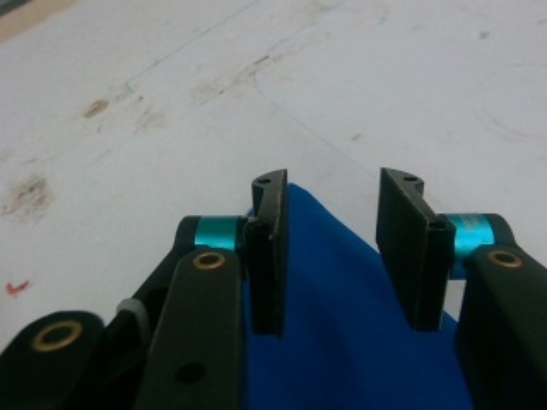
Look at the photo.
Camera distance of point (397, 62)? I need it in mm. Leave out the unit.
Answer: 202
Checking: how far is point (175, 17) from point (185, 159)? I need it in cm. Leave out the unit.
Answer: 14.0
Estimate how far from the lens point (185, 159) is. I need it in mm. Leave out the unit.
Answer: 196
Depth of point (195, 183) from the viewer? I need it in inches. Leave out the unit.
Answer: 7.3
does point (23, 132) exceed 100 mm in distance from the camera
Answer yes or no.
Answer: yes
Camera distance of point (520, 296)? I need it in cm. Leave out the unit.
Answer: 5.9
